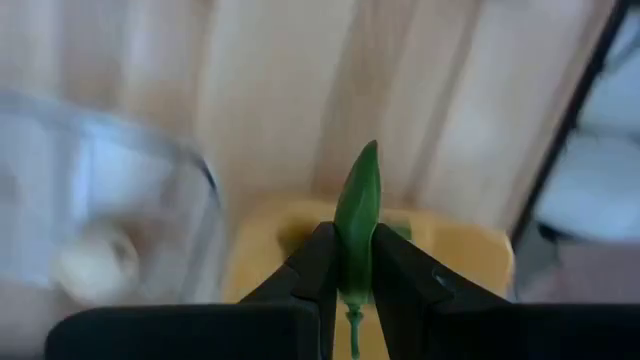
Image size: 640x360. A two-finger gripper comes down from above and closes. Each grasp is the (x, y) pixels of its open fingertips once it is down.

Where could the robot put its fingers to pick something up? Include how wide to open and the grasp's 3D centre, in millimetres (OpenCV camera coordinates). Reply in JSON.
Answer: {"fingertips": [[25, 262], [173, 245]], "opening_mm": 85, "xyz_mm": [-145, 46, 212]}

